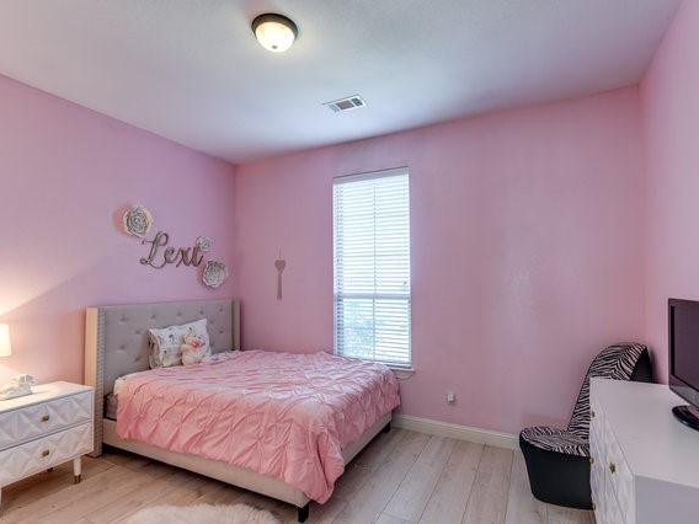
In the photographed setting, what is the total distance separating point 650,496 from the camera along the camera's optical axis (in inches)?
43.6

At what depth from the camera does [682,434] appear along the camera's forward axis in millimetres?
1385

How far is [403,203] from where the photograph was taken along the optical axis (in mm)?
3443

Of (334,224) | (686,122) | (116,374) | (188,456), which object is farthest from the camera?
(334,224)

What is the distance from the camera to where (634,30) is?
208 centimetres

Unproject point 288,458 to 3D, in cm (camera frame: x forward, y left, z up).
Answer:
(205, 34, -109)

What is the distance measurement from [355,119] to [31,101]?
7.86 feet

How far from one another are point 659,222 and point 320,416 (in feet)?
7.82

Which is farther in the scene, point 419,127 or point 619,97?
point 419,127

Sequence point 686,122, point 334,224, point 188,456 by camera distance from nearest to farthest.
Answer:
point 686,122 < point 188,456 < point 334,224

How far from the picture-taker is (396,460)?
275 centimetres

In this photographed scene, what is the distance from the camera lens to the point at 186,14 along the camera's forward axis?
1.90 m

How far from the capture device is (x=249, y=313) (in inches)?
167

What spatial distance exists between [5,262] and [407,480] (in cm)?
309

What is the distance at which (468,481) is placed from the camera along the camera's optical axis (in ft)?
8.09

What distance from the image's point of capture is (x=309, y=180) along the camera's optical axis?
3.94 m

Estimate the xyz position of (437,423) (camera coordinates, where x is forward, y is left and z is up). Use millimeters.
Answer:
(3193, -753, -1389)

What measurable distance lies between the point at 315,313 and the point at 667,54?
127 inches

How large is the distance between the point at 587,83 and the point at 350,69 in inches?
65.9

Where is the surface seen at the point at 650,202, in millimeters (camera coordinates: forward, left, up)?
(2494, -1996, 396)

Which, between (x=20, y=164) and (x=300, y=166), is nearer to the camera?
(x=20, y=164)

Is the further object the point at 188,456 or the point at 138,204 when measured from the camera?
the point at 138,204

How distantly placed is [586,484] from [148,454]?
282cm
